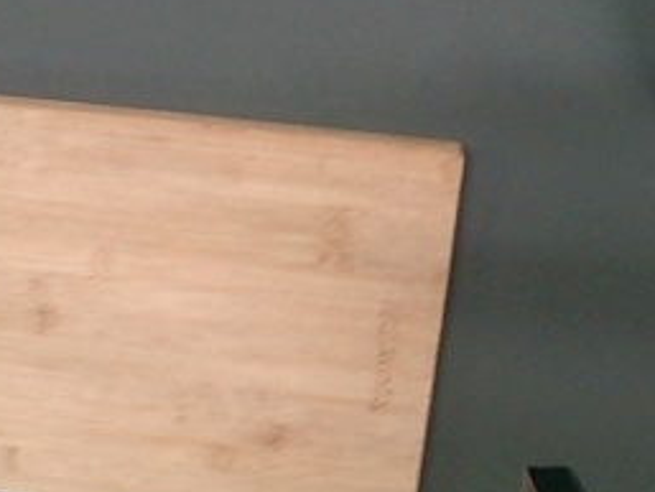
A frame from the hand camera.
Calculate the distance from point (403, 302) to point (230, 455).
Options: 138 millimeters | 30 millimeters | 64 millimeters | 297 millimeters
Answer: 138 millimeters
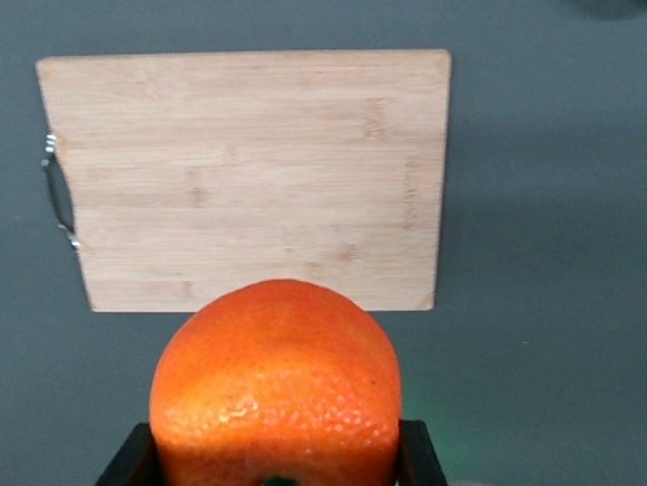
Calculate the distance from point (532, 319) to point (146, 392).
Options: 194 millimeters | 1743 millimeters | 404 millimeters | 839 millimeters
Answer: 404 millimeters
